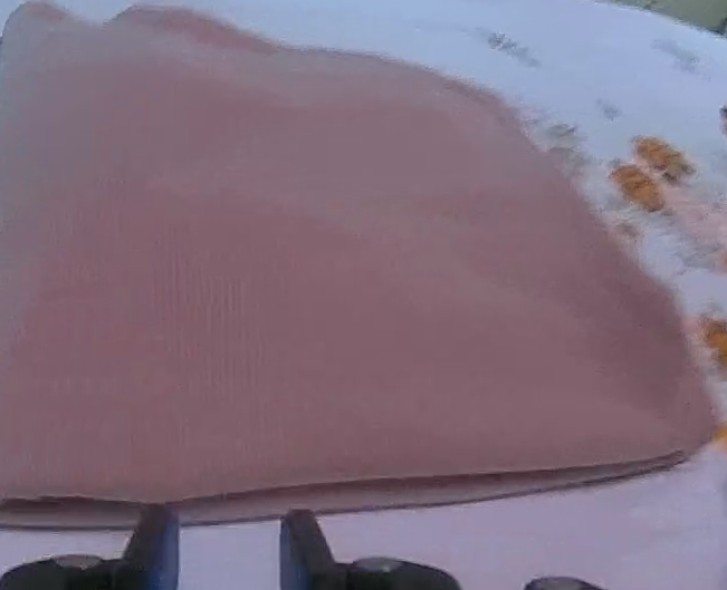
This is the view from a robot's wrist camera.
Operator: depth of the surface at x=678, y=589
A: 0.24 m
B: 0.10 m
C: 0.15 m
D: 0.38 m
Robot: A
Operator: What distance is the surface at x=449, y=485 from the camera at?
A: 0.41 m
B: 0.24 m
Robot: B
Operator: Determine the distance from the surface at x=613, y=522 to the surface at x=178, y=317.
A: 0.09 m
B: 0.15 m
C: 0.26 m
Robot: B
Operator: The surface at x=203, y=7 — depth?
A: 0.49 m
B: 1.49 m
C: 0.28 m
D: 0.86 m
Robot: A
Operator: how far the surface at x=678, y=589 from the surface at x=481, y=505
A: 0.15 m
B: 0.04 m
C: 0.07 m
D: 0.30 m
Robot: C
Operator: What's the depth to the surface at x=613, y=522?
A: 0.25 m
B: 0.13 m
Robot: A
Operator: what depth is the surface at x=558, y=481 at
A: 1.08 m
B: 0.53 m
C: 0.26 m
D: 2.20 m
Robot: C
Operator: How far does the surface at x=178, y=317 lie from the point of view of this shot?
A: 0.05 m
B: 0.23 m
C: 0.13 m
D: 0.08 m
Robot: B
